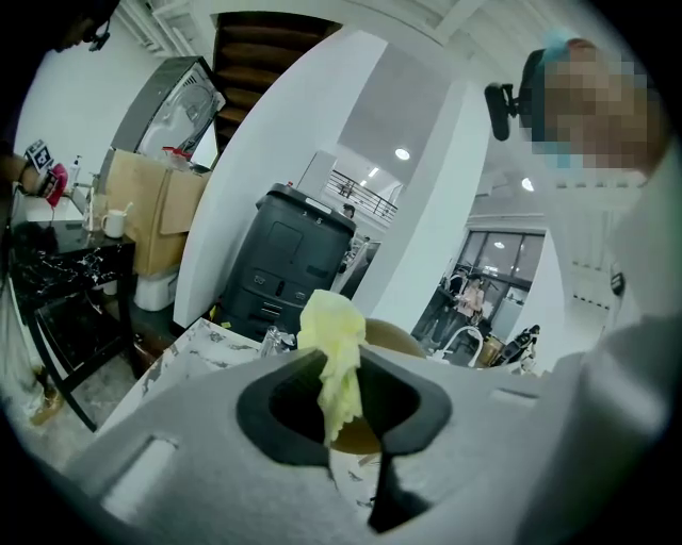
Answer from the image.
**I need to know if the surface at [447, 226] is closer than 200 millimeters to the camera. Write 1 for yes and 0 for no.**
0

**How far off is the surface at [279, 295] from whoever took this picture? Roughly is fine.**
802 millimeters.

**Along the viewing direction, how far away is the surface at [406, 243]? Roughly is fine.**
535 millimeters.

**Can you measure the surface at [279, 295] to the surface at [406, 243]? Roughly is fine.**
650 millimeters.

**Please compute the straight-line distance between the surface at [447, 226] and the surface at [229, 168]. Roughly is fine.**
927 millimeters.

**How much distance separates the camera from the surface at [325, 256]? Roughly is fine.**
832 millimeters.

